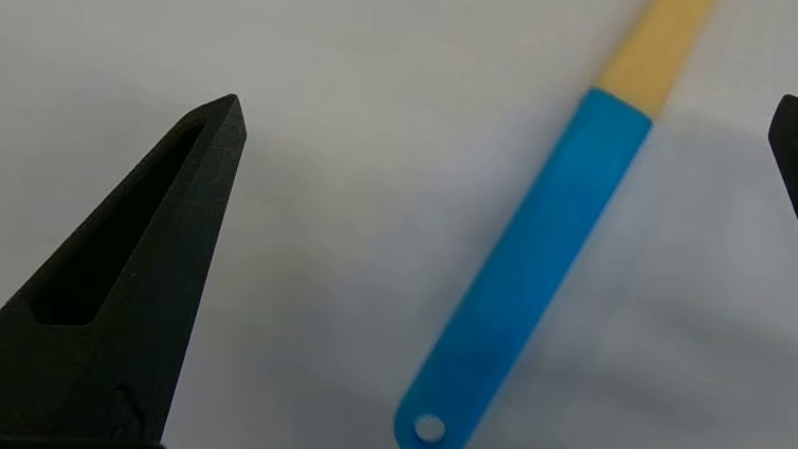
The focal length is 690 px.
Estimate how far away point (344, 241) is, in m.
0.176
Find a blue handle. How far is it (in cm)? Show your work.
Position in the image: (512, 289)
Opposite edges: (486, 261), (551, 300)
Span in the image = √((551 - 486)² + (300 - 261)²) = 76 px
Real span ≈ 1.7 cm
Depth = focal length × real span / span in the image = 690 × 1.7 / 76 = 15.4 cm
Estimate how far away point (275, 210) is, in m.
0.179
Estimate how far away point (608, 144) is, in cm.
15.8
